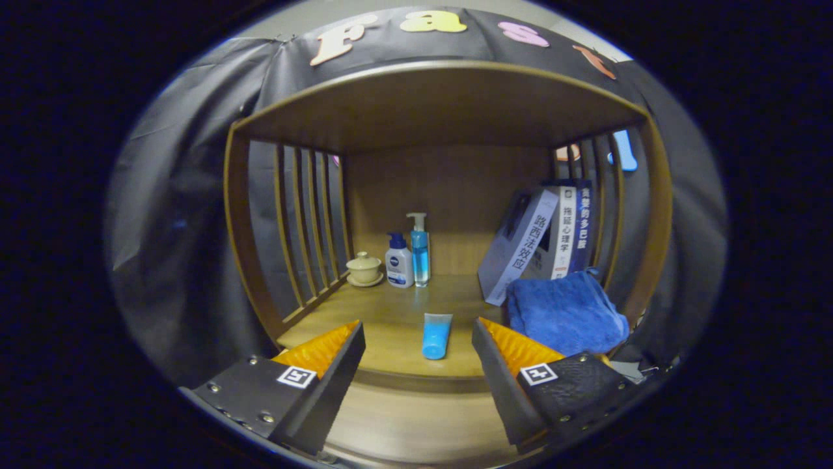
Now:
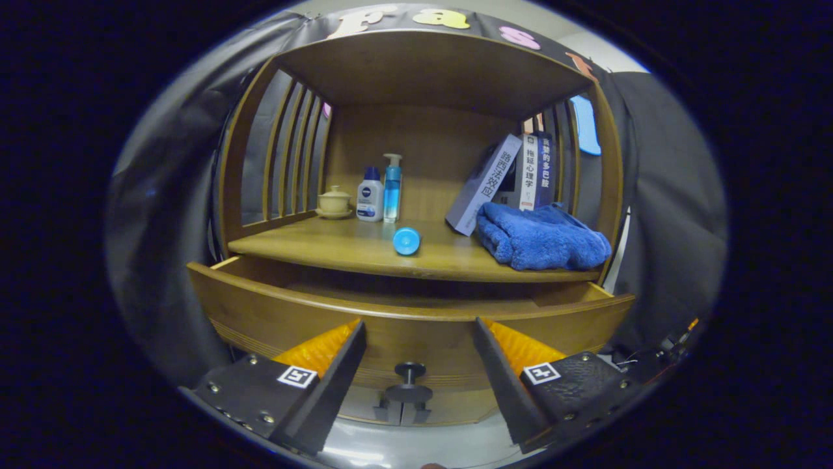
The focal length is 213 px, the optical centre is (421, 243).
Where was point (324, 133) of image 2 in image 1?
[338, 187]
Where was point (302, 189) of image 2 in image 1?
[329, 256]
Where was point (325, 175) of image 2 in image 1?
[350, 234]
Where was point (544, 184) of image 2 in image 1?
[581, 245]
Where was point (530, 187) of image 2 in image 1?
[565, 251]
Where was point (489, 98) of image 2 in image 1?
[514, 132]
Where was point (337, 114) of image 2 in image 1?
[347, 165]
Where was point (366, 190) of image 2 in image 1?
[393, 259]
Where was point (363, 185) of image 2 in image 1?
[390, 254]
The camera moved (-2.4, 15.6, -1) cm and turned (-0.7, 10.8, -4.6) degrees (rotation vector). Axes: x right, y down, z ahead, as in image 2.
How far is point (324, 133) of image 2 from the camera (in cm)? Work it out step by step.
Same point in image 1: (338, 187)
Lens distortion: too large to triangulate
Estimated depth ≈ 46.1 cm
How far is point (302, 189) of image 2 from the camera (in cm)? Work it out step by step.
Same point in image 1: (329, 256)
Lens distortion: too large to triangulate
Estimated depth ≈ 42.9 cm
